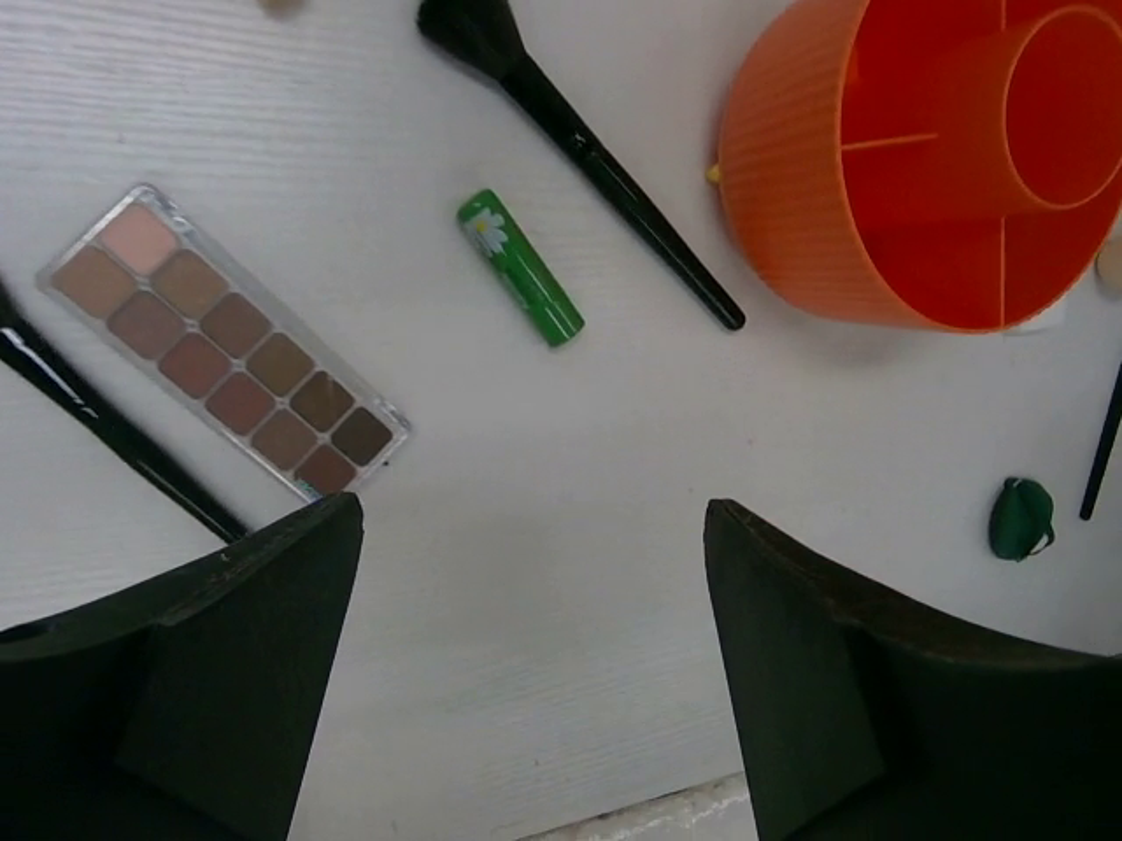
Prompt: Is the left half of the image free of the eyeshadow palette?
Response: no

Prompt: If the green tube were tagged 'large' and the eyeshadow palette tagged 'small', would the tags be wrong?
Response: yes

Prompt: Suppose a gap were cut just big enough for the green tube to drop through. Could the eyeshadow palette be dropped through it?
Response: no

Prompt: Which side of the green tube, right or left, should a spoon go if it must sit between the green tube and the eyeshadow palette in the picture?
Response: left

